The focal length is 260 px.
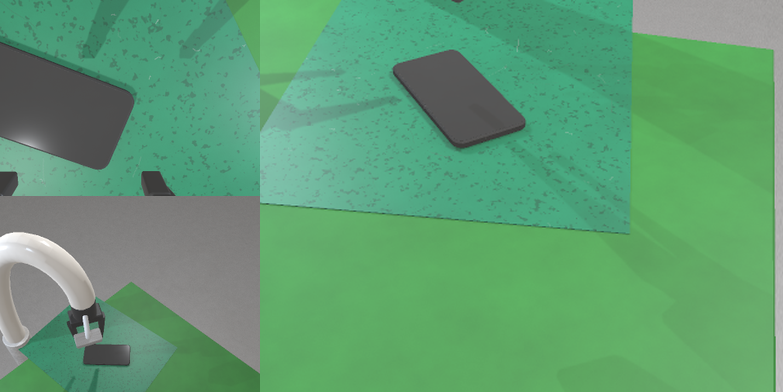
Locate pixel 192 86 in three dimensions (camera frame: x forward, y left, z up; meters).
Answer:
(0.224, -0.052, 0.010)

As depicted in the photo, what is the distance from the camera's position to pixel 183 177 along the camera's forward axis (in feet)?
0.797

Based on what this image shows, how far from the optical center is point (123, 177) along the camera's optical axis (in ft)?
0.775

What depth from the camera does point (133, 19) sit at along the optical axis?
0.206m

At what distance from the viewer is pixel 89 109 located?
210mm

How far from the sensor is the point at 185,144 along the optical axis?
0.772ft

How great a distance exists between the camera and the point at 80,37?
20.4 centimetres

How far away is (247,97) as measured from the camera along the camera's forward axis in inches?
9.12

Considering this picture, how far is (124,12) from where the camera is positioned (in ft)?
0.671

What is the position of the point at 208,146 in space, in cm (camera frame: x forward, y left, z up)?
(23.8, -6.9, -4.4)

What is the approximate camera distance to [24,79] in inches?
7.81

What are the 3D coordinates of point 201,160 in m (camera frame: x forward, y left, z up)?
(0.241, -0.064, -0.057)
